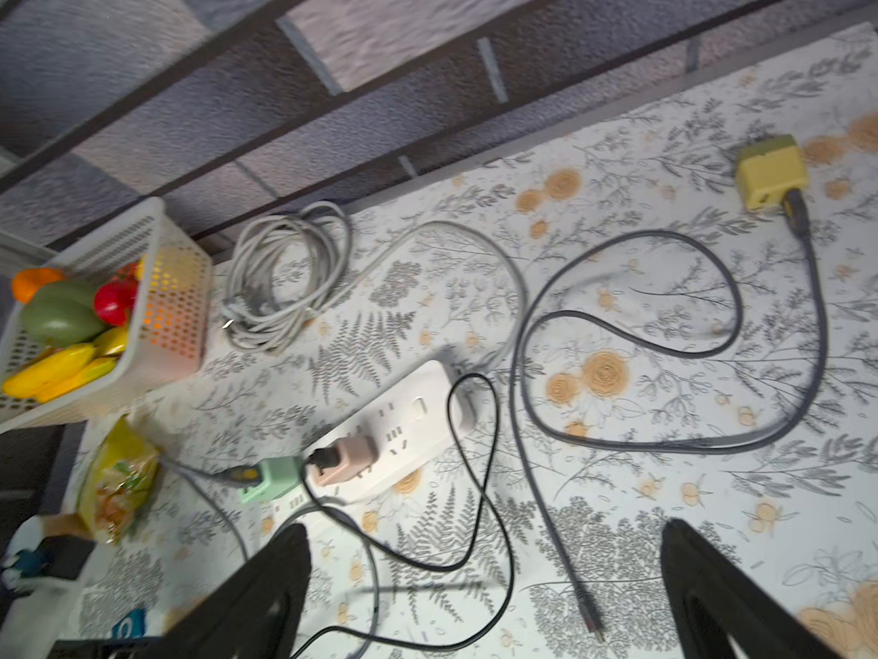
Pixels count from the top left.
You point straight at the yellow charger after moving 9.3 inches right and 2.5 inches up.
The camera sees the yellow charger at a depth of 11.9 inches.
